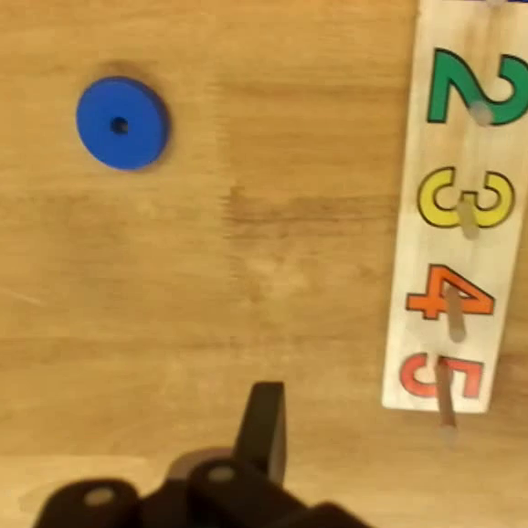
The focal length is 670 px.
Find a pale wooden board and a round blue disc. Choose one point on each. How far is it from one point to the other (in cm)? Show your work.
Pale wooden board: at (482, 30), depth ≈ 26.3 cm
Round blue disc: at (121, 115), depth ≈ 28.1 cm
Difference across the image ≈ 15.0 cm
Depth difference = 28.1 - 26.3 = 1.8 cm
Straight-line distance = √(difference across the image² + depth difference²) = √(15.0² + 1.8²) = 15.1 cm
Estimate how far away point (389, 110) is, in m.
0.281
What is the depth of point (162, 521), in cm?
10.9
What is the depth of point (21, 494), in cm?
39.2
